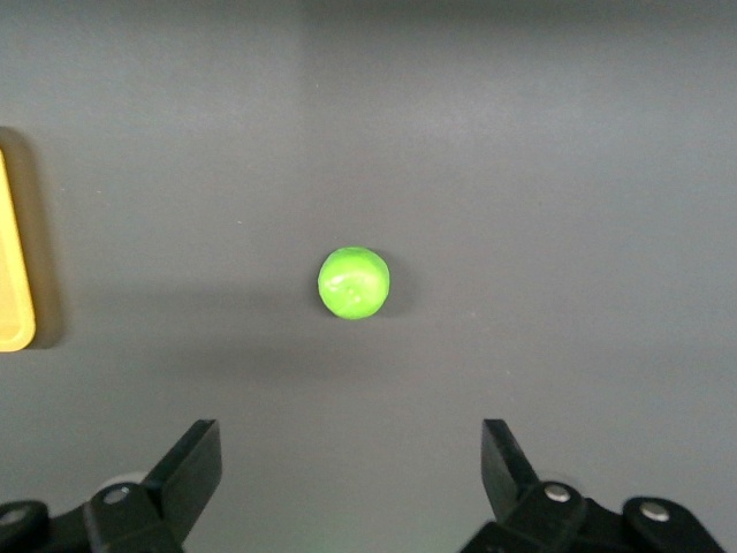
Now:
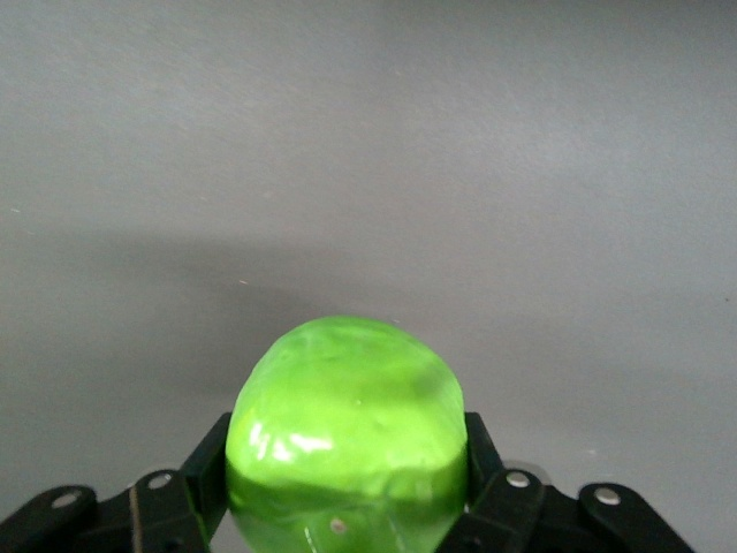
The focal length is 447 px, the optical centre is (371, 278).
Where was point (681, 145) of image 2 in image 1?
[491, 113]
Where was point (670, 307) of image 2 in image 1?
[504, 215]
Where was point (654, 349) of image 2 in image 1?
[498, 244]
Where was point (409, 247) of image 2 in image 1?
[335, 193]
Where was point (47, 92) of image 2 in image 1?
[111, 121]
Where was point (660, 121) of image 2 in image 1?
[476, 100]
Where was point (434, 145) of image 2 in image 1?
[342, 129]
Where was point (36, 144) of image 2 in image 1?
[106, 153]
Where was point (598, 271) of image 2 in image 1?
[454, 196]
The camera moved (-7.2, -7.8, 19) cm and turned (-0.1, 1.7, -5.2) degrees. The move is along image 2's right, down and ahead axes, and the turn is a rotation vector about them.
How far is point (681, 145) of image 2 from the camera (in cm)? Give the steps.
Match in image 1: (491, 113)
Lens distortion: small
With the camera's turn undone = (491, 113) rotated by (0.1, -1.7, 5.2) degrees = (491, 124)
Parallax in x = 491 - 681 = -190 px
Pixels from centre = 491 - 371 = 120 px
Depth = (focal length × move right - pixels from centre × move ahead) / parallax = (447 × (-7.2) - 120 × 19) / (-190) = (-3218.4 - 2280) / (-190) = -5498.4 / (-190) = 28.9 cm
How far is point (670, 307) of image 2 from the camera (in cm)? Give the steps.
Match in image 1: (504, 215)
Lens distortion: small
With the camera's turn undone = (504, 215) rotated by (0.1, -1.7, 5.2) degrees = (495, 226)
Parallax in x = 495 - 670 = -175 px
Pixels from centre = 495 - 371 = 124 px
Depth = (focal length × move right - pixels from centre × move ahead) / parallax = (447 × (-7.2) - 124 × 19) / (-175) = (-3218.4 - 2356) / (-175) = -5574.4 / (-175) = 31.9 cm
